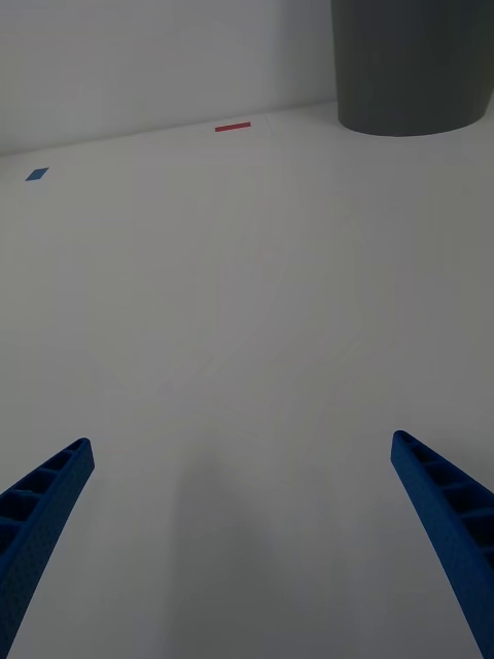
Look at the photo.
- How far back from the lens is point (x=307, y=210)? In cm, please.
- approximately 32.4 centimeters
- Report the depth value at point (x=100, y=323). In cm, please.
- approximately 25.5 centimeters
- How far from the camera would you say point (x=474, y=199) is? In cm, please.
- approximately 30.1 centimeters
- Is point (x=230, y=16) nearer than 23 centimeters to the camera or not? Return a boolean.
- false
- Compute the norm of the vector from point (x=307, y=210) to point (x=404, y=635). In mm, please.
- approximately 277 millimeters
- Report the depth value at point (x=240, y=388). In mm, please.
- approximately 202 millimeters
